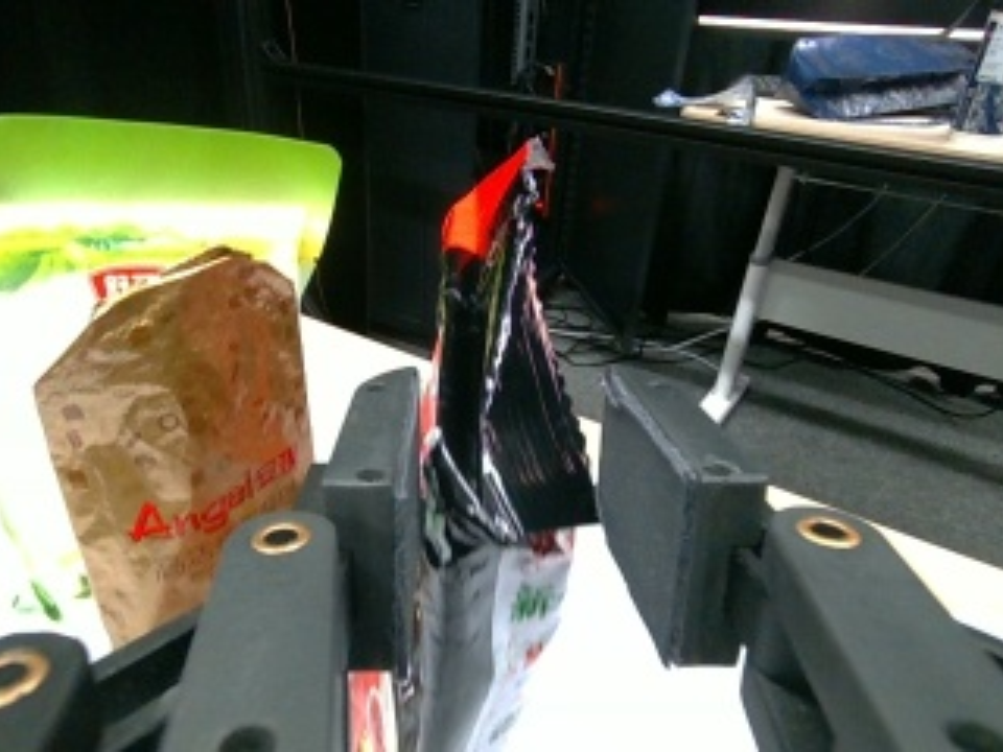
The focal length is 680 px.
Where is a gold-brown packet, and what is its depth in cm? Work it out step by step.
Pixel: (170, 396)
Opposite edges: (61, 480), (306, 402)
Size in the image = sqrt((306 - 61)**2 + (480 - 402)**2) = 257 px
Physical size ~ 7.9 cm
Distance = focal length * physical size / size in the image = 680 * 7.9 / 257 = 20.9 cm
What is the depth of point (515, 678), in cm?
13.0
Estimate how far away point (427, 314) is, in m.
1.742
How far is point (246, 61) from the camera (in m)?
1.285
